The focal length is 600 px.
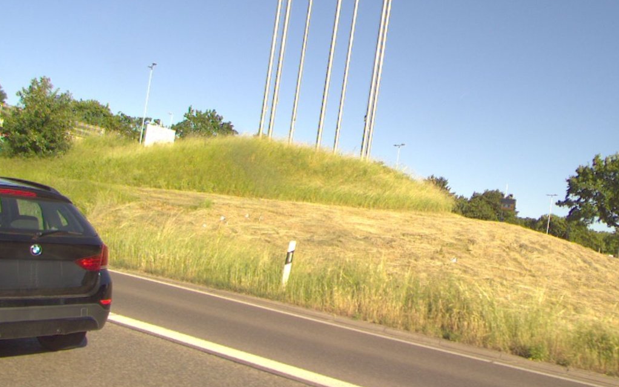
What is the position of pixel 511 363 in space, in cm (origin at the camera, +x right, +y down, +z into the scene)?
(299, 242, 846)

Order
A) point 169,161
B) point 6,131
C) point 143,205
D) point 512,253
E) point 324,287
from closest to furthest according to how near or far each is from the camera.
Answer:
1. point 324,287
2. point 512,253
3. point 143,205
4. point 169,161
5. point 6,131

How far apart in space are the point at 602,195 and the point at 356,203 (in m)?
49.0

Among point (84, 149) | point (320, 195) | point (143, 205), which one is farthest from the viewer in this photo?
point (84, 149)

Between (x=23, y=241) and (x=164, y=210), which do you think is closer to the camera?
(x=23, y=241)

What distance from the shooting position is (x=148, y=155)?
1406 inches

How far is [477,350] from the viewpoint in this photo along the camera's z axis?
8.94m

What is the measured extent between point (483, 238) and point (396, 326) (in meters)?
16.0

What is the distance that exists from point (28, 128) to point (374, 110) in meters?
22.9

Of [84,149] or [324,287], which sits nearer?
[324,287]

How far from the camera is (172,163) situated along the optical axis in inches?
1341

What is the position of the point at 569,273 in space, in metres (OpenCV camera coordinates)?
(9.49, 2.77, 20.71)

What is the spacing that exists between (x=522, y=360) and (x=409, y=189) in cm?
2808

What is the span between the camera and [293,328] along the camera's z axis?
891 centimetres

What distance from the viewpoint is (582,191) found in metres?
69.6

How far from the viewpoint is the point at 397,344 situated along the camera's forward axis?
873 centimetres

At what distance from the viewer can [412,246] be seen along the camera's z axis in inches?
812

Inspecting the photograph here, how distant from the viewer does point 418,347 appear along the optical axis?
8.63 metres

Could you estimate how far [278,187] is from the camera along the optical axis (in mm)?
30470

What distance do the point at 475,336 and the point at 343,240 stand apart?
10839 mm

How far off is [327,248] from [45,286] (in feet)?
50.1

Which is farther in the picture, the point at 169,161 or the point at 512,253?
the point at 169,161

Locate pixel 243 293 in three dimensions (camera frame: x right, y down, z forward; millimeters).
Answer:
(-1265, 1879, 11808)
